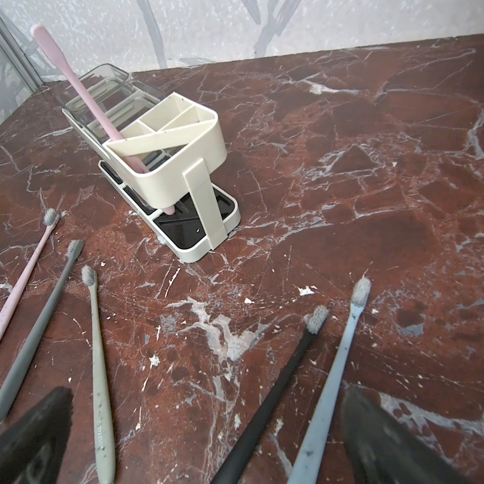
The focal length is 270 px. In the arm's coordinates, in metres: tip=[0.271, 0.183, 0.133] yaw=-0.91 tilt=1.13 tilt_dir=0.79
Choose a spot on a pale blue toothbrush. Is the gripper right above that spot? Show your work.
Pale blue toothbrush: at (333, 377)
Spot straight below the gripper: (251, 431)
Offset right in the picture ~ 0.061 m
Offset up in the picture ~ 0.030 m
Picture right, in the arm's axes = (cos(yaw), sin(yaw)) = (cos(-0.91), sin(-0.91)) = (0.614, -0.790)
Picture up, in the arm's axes = (-sin(yaw), cos(yaw)) = (0.790, 0.614)
Move = offset right * picture right + offset up * picture up = 0.061 * (0.614, -0.790) + 0.030 * (0.790, 0.614) = (0.061, -0.030) m
Target = tip + move = (0.271, 0.183) + (0.061, -0.030) = (0.332, 0.153) m
Distance to move = sqrt(0.061**2 + (-0.030)**2) = 0.068 m
Lined up (within 0.02 m)? 0.068 >= 0.02, so no
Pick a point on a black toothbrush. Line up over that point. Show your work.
Black toothbrush: at (270, 398)
Spot straight below the gripper: (251, 431)
Offset right in the picture ~ 0.016 m
Offset up in the picture ~ 0.018 m
Picture right, in the arm's axes = (cos(yaw), sin(yaw)) = (cos(-0.91), sin(-0.91)) = (0.614, -0.790)
Picture up, in the arm's axes = (-sin(yaw), cos(yaw)) = (0.790, 0.614)
Move = offset right * picture right + offset up * picture up = 0.016 * (0.614, -0.790) + 0.018 * (0.790, 0.614) = (0.024, -0.002) m
Target = tip + move = (0.271, 0.183) + (0.024, -0.002) = (0.295, 0.181) m
Distance to move = sqrt(0.024**2 + (-0.002)**2) = 0.024 m
Lined up before the move (within 0.02 m)? 0.024 >= 0.02, so no
